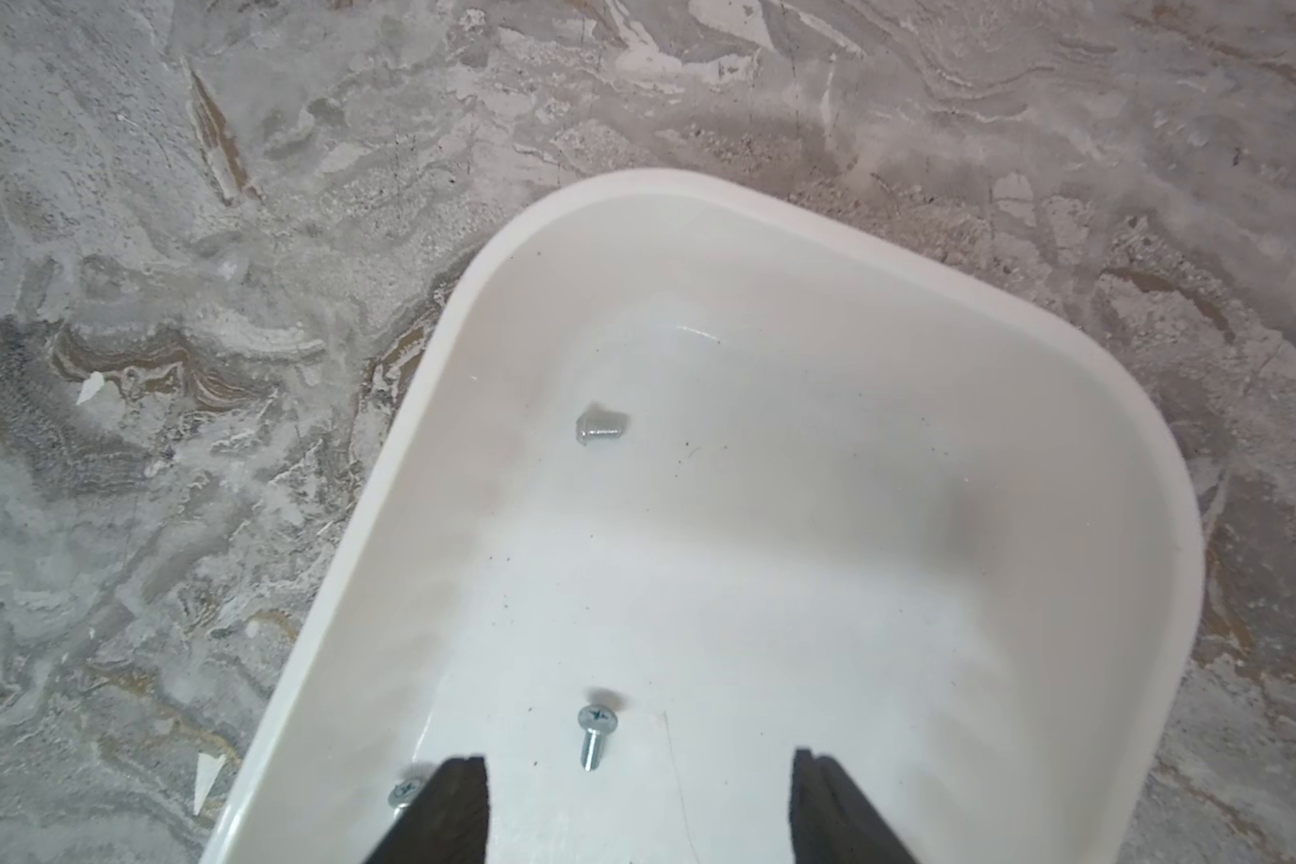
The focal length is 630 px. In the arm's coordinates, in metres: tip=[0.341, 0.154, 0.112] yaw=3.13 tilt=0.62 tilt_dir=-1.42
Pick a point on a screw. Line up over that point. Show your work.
Screw: at (596, 717)
Spot straight below the gripper: (684, 655)
Error right in the image: about -0.027 m
Error up in the image: about -0.017 m
Image right, in the arm's axes = (cos(yaw), sin(yaw)) = (cos(3.13), sin(3.13)) = (-1.000, 0.012)
Image up, in the arm's axes = (-sin(yaw), cos(yaw)) = (-0.012, -1.000)
Move = error right * image right + error up * image up = -0.027 * (-1.000, 0.012) + (-0.017) * (-0.012, -1.000) = (0.027, 0.017) m
New position = tip + move = (0.341, 0.154) + (0.027, 0.017) = (0.368, 0.171) m
Distance to move = sqrt(0.027^2 + 0.017^2) = 0.032 m
Lined up already (within 0.02 m)? 0.032 >= 0.02, so no
